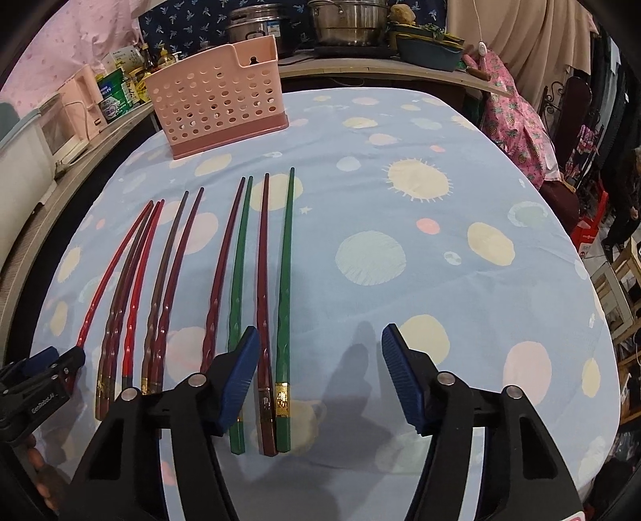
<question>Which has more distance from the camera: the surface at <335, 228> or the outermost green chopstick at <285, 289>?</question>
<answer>That would be the surface at <335, 228>.</answer>
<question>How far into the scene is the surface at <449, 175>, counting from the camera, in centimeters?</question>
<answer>About 21.8cm.</answer>
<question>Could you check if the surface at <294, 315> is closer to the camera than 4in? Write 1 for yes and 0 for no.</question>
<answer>0</answer>
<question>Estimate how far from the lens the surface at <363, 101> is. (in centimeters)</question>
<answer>Close to 35.5cm.</answer>
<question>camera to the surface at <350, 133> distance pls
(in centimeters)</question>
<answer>The depth is 27.8cm.</answer>
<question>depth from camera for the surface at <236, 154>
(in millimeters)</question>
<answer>I'd say 275mm.</answer>
